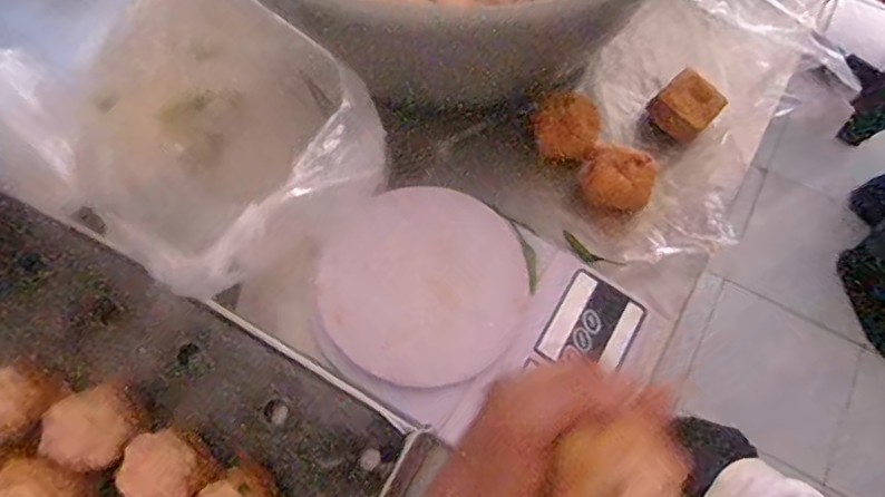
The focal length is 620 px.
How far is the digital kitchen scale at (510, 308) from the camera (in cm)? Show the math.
Endpoints: (369, 201), (647, 378)
Real size ≈ 21.8 cm
Apparent size = sqrt((647 - 369)^2 + (378 - 201)^2) = 330 px
Distance = focal length * real size / apparent size = 620 * 21.8 / 330 = 41.0 cm
